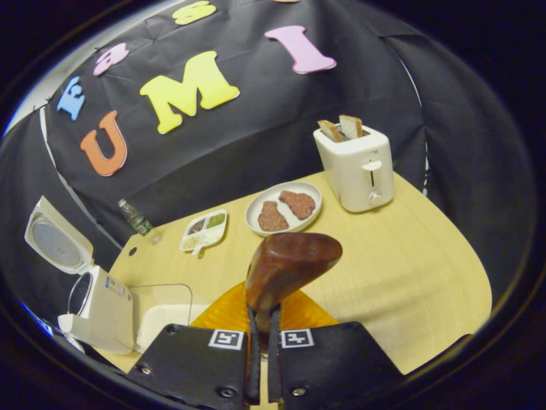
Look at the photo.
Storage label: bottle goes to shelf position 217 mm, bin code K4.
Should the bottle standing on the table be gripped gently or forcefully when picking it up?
Gently
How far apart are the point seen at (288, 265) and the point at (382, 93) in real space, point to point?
80.1 centimeters
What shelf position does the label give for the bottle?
217 mm
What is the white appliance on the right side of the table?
Toaster
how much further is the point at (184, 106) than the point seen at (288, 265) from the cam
46.4 centimeters
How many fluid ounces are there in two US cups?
16 fluid ounces
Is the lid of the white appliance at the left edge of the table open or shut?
Open
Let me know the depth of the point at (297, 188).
50.6 centimeters
